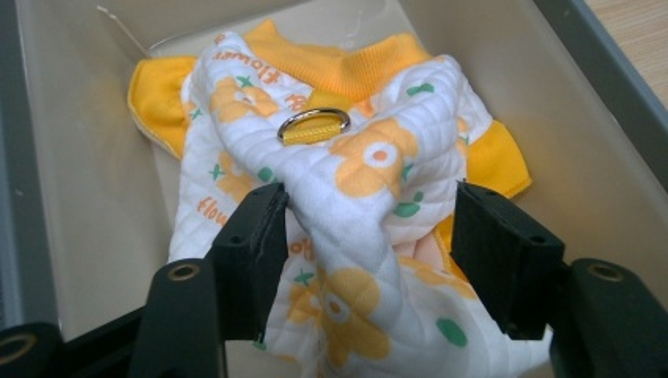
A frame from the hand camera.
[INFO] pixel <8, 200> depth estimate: 95 mm.
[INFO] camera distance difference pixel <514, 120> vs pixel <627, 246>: 34 mm.
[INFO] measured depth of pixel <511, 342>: 110 mm.
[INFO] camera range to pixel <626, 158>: 115 mm.
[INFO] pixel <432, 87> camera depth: 124 mm.
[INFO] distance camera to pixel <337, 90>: 160 mm.
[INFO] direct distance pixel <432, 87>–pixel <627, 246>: 93 mm.
